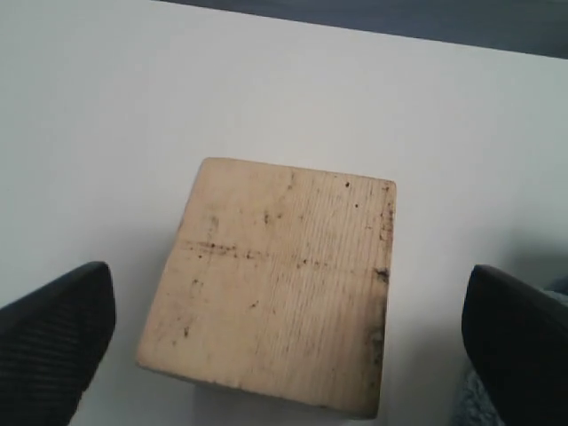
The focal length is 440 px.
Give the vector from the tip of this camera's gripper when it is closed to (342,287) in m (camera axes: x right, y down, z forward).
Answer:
(0.017, -0.004, 0.019)

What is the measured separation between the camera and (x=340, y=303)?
0.137m

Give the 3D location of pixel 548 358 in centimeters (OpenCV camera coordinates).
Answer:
(5.2, 3.2, 8.6)

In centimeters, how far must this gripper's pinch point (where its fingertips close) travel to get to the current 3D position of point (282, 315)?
1.8

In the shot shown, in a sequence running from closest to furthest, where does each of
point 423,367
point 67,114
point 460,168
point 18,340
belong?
point 18,340 < point 423,367 < point 460,168 < point 67,114

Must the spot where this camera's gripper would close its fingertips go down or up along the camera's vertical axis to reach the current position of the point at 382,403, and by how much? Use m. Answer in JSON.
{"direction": "down", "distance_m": 0.058}

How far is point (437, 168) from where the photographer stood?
24.4cm

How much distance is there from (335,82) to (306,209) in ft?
0.487

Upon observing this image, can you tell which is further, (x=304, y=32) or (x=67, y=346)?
(x=304, y=32)

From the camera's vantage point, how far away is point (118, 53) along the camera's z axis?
30.4 centimetres

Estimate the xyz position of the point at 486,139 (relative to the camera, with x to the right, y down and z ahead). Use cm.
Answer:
(11.5, -3.2, 25.0)

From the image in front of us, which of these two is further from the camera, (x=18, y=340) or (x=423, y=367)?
(x=423, y=367)

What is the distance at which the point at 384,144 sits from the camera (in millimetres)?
254

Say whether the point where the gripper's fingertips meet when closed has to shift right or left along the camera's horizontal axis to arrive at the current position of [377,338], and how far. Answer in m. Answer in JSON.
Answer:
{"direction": "right", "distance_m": 0.027}

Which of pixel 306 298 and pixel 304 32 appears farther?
pixel 304 32

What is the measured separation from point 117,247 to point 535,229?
0.717 feet

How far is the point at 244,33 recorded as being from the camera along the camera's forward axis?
0.303m

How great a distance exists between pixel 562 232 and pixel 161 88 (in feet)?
0.805

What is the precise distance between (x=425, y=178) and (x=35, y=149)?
235mm

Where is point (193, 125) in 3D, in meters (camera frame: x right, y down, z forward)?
(-0.055, -0.043, 0.270)

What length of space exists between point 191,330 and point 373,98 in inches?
7.39

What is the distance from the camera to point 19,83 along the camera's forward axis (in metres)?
0.299

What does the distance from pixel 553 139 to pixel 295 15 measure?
2.460 feet

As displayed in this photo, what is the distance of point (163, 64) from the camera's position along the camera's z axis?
0.970 feet

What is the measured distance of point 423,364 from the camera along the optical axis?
19.9 centimetres

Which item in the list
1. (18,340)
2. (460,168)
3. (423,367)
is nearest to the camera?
(18,340)

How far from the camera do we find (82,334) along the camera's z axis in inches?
4.12
